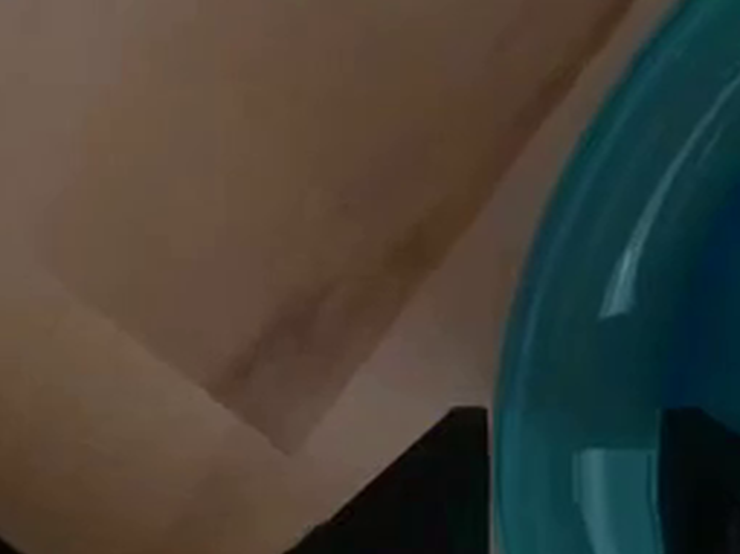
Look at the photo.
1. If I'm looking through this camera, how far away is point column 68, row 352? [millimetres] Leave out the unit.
139
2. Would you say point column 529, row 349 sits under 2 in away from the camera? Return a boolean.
False
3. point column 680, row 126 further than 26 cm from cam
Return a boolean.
False
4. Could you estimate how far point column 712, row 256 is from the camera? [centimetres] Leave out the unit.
10.9
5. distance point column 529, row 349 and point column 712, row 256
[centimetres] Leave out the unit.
2.5
